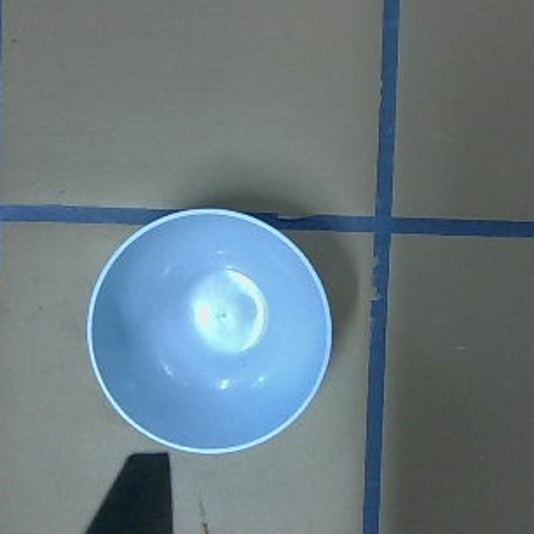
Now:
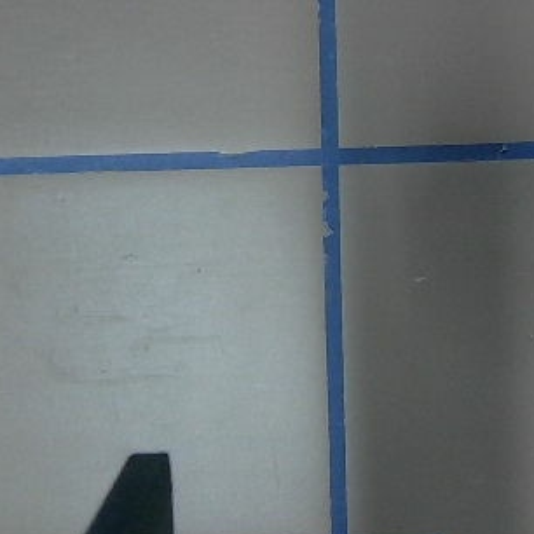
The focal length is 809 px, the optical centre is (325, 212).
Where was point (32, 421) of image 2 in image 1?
[80, 459]
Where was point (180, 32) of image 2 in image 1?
[250, 99]
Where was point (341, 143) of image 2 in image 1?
[394, 213]
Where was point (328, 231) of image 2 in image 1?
[376, 295]
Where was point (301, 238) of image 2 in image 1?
[349, 300]
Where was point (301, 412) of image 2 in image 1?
[338, 470]
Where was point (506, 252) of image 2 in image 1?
out of view
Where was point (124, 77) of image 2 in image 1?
[194, 138]
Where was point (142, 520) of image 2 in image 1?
on the gripper
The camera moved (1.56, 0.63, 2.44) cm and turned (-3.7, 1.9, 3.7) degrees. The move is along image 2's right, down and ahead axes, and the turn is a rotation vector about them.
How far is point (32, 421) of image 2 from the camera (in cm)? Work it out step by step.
Match in image 1: (80, 459)
Lens distortion: small
With the camera's turn undone = (80, 459) rotated by (3.7, -1.9, -3.7) degrees = (70, 421)
Shift in x = 70 - 32 = 38 px
Pixels from centre = 70 - 325 = -255 px
Depth = (focal length * move right - pixels from centre * move ahead) / shift = (809 * 1.56 - (-255) * 2.44) / 38 = (1262.04 - (-622.2)) / 38 = 1884.24 / 38 = 49.6 cm
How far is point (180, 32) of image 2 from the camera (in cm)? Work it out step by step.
Match in image 1: (250, 99)
Lens distortion: small
With the camera's turn undone = (250, 99) rotated by (3.7, -1.9, -3.7) degrees = (213, 51)
Shift in x = 213 - 180 = 33 px
Pixels from centre = 213 - 325 = -112 px
Depth = (focal length * move right - pixels from centre * move ahead) / shift = (809 * 1.56 - (-112) * 2.44) / 33 = (1262.04 - (-273.28)) / 33 = 1535.32 / 33 = 46.5 cm
